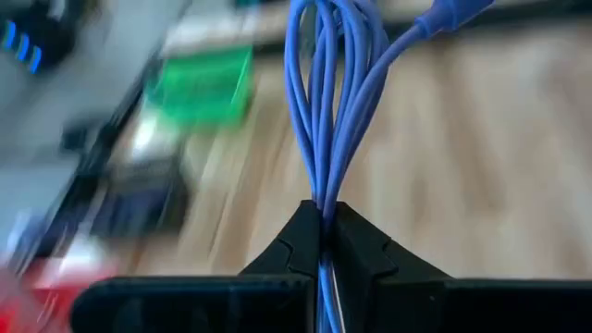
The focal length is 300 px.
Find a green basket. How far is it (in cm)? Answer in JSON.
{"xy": [200, 91], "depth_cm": 47.3}
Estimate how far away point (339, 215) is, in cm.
9.2
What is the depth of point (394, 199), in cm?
32.9
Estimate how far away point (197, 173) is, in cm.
42.1
